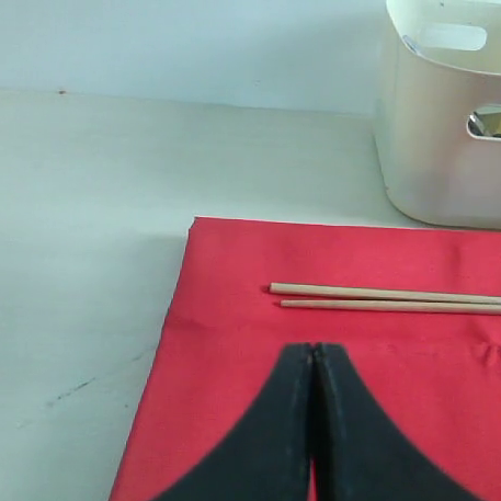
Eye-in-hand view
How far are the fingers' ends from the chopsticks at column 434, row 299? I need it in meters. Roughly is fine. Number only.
0.28
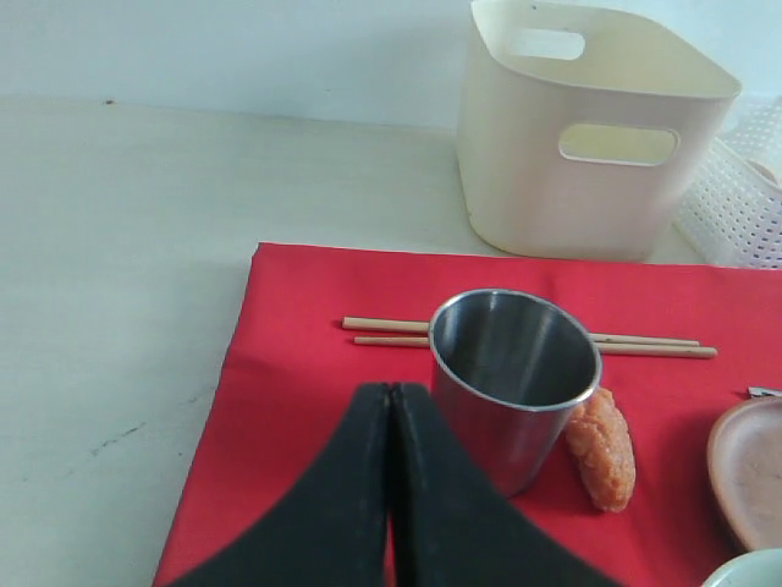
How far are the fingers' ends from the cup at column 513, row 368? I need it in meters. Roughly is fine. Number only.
0.21
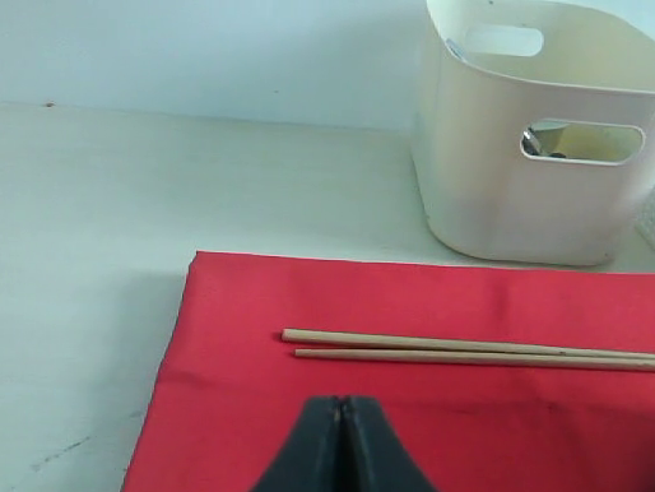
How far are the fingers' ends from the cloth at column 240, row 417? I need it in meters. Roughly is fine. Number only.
0.21
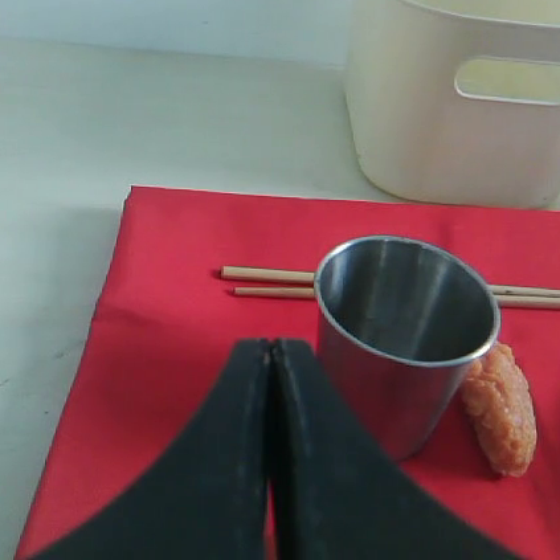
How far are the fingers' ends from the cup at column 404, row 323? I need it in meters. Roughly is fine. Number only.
0.21
